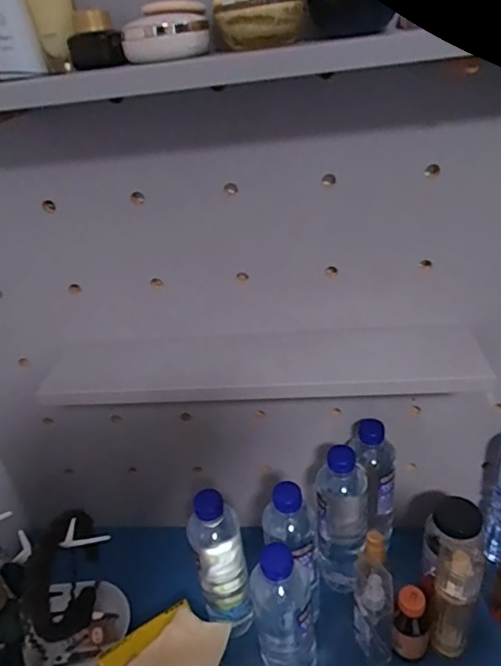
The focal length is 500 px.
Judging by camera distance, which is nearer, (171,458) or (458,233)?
(458,233)

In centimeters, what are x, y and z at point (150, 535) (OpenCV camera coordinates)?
(-16.2, 32.8, 80.9)

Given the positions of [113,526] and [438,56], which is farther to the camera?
[113,526]

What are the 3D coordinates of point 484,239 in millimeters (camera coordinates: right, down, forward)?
(249, -100, 539)

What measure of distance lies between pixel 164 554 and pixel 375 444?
1.287 feet

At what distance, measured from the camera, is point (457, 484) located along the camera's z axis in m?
0.722

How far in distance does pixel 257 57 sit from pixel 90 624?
2.322 ft

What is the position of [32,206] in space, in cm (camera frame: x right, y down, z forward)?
(-26.6, -15.4, 61.1)

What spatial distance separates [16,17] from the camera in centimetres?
40.8

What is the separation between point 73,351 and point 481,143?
1.810 ft

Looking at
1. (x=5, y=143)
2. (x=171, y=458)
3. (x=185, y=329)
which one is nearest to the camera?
(x=5, y=143)

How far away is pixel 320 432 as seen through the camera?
2.260 ft

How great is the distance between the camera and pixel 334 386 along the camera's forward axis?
1.734ft

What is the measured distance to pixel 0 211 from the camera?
0.593 metres

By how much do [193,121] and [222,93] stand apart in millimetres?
40

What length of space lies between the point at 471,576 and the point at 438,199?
1.305ft

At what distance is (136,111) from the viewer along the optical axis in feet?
1.584

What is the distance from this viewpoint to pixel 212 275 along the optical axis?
0.631m

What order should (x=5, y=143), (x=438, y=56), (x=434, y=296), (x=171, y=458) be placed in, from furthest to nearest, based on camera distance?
(x=171, y=458)
(x=434, y=296)
(x=5, y=143)
(x=438, y=56)

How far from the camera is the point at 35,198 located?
59.9 centimetres

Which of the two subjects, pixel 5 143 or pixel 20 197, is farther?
pixel 20 197

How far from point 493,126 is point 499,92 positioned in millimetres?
29

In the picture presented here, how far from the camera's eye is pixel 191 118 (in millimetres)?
497
